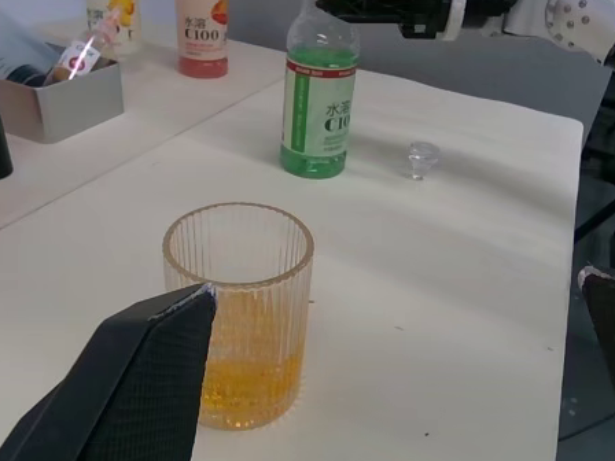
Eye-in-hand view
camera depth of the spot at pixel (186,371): 0.09 m
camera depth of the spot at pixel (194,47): 0.68 m
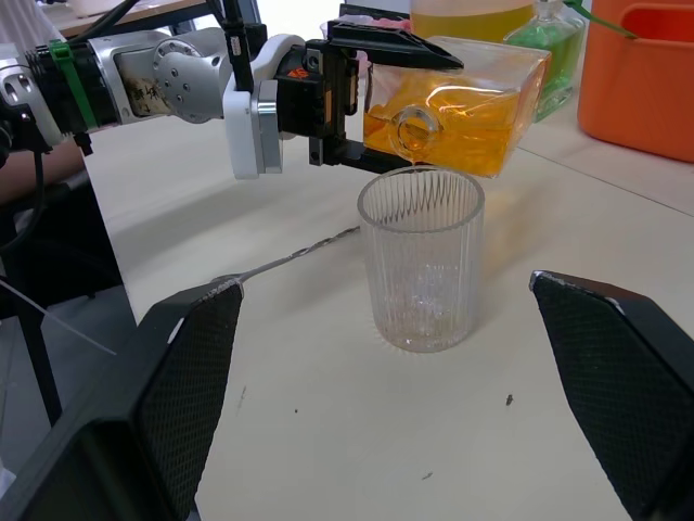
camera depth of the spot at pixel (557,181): 0.38 m
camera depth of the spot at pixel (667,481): 0.06 m
